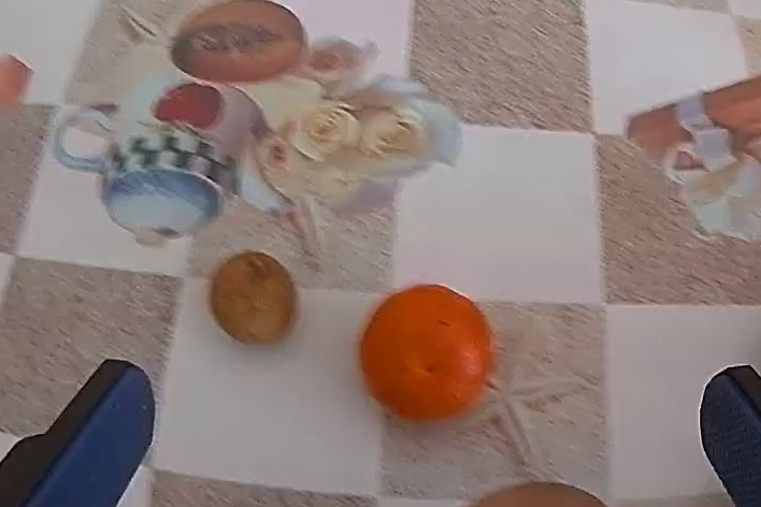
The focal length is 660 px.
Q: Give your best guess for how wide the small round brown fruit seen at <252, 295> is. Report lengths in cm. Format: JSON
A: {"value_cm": 2.4}
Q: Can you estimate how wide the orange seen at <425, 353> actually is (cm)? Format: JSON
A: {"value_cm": 3.4}
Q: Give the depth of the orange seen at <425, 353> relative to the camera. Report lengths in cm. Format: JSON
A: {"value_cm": 16.3}
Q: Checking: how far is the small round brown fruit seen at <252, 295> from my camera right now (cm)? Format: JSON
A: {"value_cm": 17.5}
